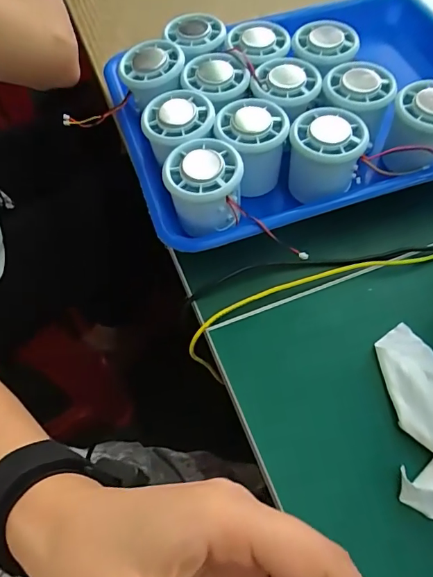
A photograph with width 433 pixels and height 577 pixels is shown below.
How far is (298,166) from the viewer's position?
0.360 meters

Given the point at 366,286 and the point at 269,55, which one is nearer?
the point at 366,286

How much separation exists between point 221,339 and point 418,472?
0.148 m

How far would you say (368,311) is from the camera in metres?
0.324

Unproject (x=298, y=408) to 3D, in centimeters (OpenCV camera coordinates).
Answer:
(5.3, 7.8, 29.3)

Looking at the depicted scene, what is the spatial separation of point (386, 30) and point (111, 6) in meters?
0.323

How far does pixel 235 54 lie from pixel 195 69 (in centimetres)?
3.8

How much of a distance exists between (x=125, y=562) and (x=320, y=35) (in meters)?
0.398

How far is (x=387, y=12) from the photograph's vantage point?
47.2cm

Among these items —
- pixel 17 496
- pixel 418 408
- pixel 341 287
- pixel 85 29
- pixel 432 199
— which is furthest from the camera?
pixel 85 29

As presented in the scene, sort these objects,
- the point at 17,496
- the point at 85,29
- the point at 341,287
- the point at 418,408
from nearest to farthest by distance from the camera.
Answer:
the point at 17,496 < the point at 418,408 < the point at 341,287 < the point at 85,29

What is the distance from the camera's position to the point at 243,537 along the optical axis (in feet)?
0.486

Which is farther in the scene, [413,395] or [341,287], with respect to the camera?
[341,287]

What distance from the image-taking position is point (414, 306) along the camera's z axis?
327 millimetres

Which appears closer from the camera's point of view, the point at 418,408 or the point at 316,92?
the point at 418,408

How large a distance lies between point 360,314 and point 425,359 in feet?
0.168

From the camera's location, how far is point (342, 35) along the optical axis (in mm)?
379

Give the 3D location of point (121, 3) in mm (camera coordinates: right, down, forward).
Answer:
(-113, -337, 534)

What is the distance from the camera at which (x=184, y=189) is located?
314mm

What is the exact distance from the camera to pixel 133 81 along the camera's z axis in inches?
14.68

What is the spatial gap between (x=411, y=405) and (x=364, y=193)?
15.8 cm

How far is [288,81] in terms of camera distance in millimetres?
362

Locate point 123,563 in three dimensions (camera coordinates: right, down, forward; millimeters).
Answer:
(-30, 90, 147)
